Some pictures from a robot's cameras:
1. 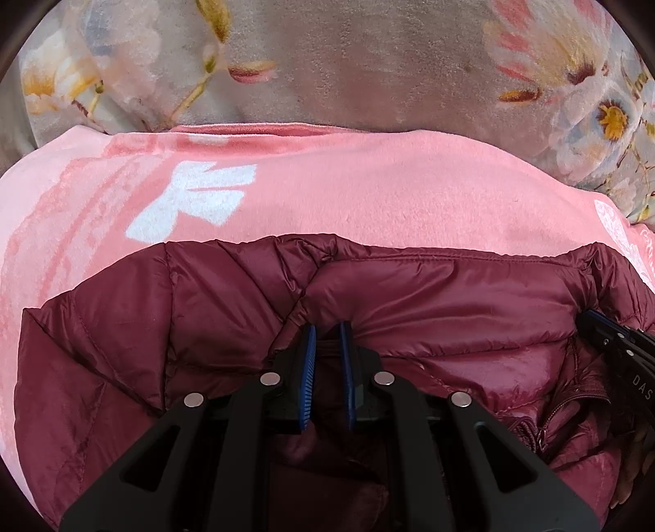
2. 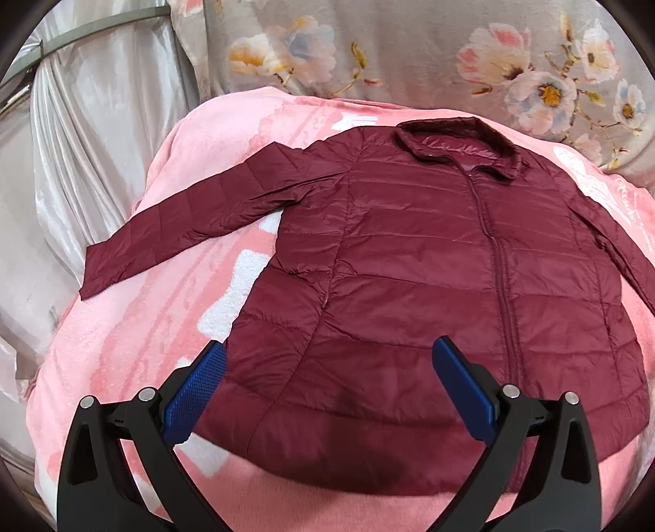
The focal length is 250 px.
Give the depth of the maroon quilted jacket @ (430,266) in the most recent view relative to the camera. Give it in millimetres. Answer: 230 millimeters
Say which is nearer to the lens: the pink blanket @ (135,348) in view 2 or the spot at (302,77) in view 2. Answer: the pink blanket @ (135,348) in view 2
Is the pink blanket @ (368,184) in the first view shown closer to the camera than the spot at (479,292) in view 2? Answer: yes
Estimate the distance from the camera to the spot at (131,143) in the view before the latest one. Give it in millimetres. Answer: 191 millimeters
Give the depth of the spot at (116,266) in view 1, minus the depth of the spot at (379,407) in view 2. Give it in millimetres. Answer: -60 millimeters
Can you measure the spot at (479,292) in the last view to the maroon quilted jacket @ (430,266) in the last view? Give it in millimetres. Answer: 56 millimeters
